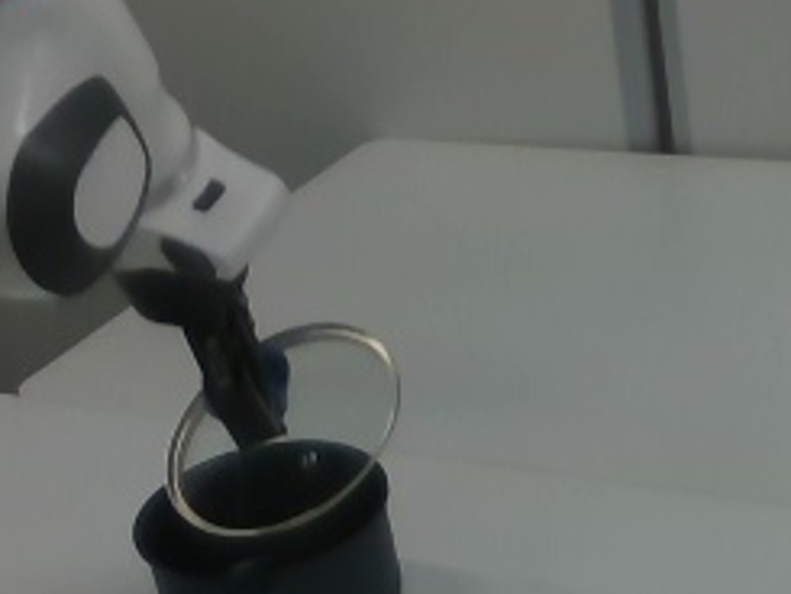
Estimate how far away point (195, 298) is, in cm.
113.5
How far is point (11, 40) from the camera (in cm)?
96.3
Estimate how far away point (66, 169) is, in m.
0.959
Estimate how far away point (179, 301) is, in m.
1.134
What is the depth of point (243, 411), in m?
1.194
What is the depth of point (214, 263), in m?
1.068
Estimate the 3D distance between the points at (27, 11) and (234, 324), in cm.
25.8
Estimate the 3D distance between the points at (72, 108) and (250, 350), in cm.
24.1
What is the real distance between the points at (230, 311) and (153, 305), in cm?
5.5
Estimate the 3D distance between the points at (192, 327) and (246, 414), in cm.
6.8
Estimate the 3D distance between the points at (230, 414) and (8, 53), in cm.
27.8
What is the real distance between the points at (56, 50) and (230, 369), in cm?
23.0
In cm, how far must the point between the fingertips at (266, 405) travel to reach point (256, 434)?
4.4
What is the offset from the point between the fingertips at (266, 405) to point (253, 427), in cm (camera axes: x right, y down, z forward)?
0.0, 1.8, -4.4
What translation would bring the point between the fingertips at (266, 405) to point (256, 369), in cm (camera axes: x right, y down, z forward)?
0.7, -1.5, -7.1
